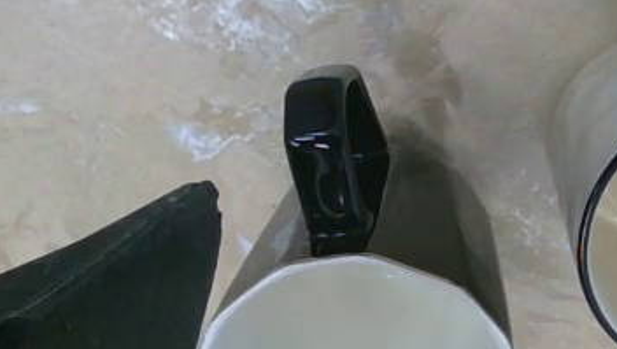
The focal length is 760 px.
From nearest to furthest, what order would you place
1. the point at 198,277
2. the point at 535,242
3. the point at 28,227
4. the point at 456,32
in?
the point at 198,277 < the point at 456,32 < the point at 535,242 < the point at 28,227

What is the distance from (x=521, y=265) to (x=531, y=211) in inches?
0.96

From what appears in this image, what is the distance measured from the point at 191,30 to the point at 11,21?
0.216 ft

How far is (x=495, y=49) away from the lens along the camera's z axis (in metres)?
0.268

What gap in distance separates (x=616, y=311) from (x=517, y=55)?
3.97 inches

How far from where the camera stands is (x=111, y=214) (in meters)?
0.322

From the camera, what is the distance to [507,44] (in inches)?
10.48

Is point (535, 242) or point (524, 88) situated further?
point (535, 242)

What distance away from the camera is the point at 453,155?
0.942 feet

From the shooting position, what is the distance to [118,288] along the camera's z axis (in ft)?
0.366

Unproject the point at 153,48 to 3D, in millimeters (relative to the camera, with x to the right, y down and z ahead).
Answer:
(-55, -47, 290)

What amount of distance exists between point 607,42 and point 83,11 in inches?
7.48

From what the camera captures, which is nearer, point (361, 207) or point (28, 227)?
point (361, 207)

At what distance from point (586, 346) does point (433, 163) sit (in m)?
0.109

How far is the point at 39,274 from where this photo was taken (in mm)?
106

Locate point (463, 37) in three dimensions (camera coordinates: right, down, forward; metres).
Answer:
(0.056, -0.049, 0.268)

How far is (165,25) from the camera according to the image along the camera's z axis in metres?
0.285

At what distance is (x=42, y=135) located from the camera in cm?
31.2

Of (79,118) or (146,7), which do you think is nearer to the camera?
(146,7)

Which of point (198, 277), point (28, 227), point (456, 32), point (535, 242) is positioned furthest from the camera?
point (28, 227)

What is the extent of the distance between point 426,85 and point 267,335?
0.393 feet

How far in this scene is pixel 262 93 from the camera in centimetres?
29.0

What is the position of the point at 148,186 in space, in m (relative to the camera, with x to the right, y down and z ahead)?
(-0.061, 0.004, 0.314)
